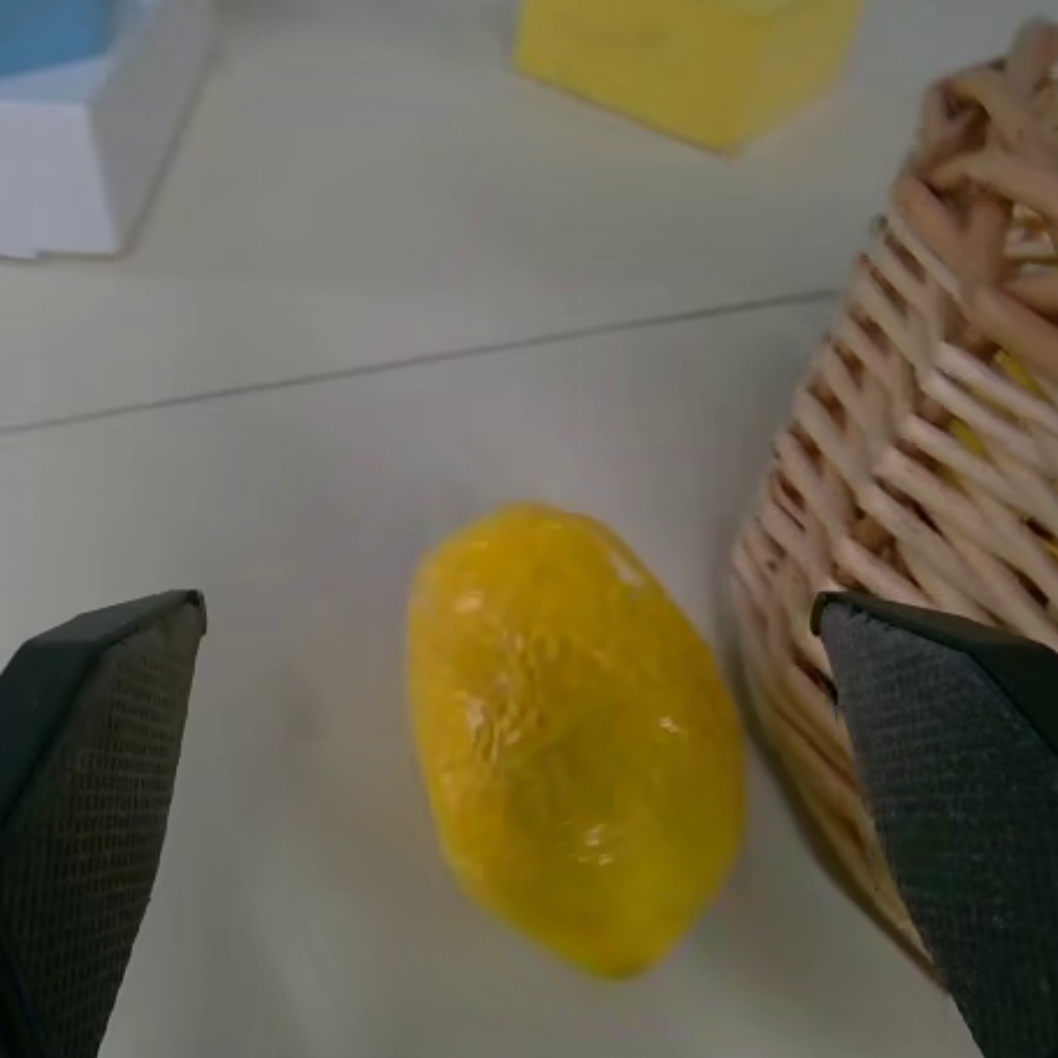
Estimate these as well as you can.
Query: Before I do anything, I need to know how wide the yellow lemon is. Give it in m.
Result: 0.047 m
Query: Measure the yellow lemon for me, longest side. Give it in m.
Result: 0.071 m
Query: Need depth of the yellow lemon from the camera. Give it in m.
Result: 0.126 m
